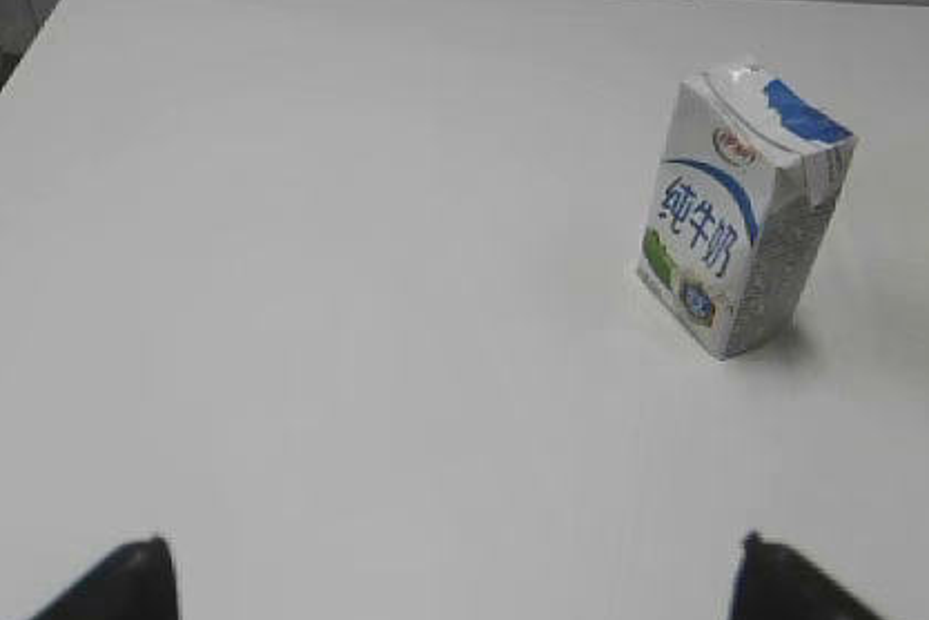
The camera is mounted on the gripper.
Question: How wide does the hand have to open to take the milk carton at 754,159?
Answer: Close to 2.8 in.

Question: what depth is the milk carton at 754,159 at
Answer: The milk carton at 754,159 sits about 16.6 in away.

